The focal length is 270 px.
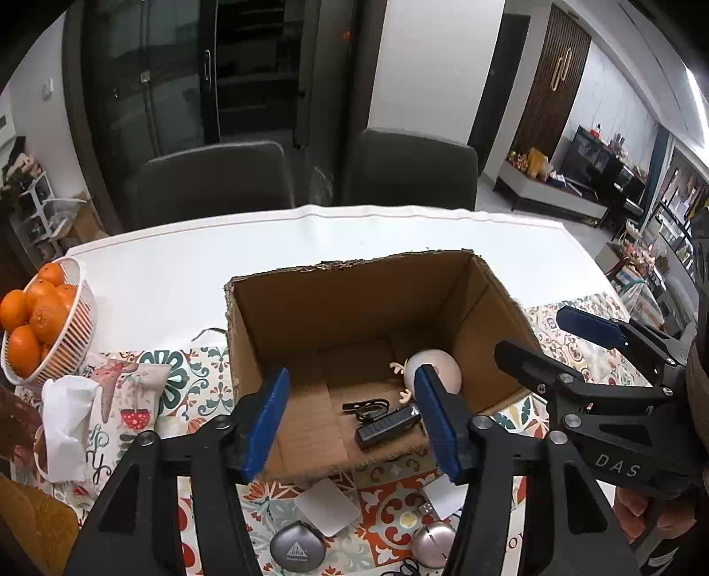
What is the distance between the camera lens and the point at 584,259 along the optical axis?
1.886ft

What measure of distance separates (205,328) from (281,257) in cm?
17.0

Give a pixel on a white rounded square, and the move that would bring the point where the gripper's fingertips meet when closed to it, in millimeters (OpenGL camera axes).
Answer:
[328, 507], offset (-22, -162, -74)

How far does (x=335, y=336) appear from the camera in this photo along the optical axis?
0.30m

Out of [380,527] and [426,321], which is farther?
[426,321]

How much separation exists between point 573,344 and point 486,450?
0.50m

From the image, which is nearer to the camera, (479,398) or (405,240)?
(479,398)

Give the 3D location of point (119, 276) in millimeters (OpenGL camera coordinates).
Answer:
(-428, 46, -366)

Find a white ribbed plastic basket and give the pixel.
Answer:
(84,319)

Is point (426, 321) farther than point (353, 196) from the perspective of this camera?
No

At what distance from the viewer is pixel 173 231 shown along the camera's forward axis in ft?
1.47

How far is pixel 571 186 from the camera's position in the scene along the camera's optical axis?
7.039ft

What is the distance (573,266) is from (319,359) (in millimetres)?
682

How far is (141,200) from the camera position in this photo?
0.46 m

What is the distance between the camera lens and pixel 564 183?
199.9cm

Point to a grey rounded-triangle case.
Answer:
[297,550]

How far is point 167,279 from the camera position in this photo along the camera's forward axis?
14.81 inches

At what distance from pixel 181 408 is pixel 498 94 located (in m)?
3.34

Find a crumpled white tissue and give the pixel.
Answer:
(67, 421)

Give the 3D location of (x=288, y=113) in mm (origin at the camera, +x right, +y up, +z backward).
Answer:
(-702, 2086, -2441)

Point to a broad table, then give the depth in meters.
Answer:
(177,275), 0.384 meters

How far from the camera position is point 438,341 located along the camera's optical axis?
1.122 ft

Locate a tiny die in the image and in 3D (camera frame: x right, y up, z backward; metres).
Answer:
(426, 510), at (0.078, -0.216, -0.213)
